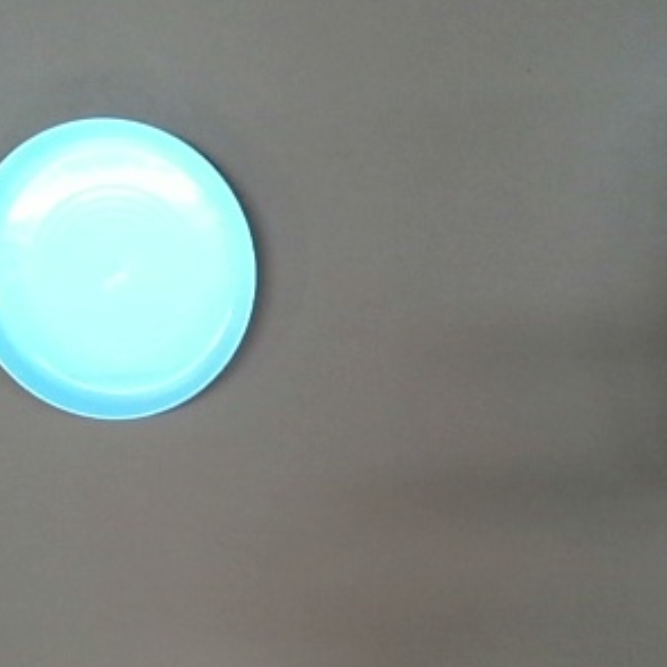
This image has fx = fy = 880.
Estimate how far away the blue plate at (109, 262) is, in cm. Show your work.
Actual size ≈ 18.3 cm
Opposite edges: (109, 120), (109, 418)
Size in the image = 418 − 120 = 298 px
Distance = focal length × actual size / size in the image = 880 × 18.3 / 298 = 54.0 cm
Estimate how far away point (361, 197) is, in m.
0.55
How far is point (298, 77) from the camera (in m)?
0.53
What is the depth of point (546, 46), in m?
0.52
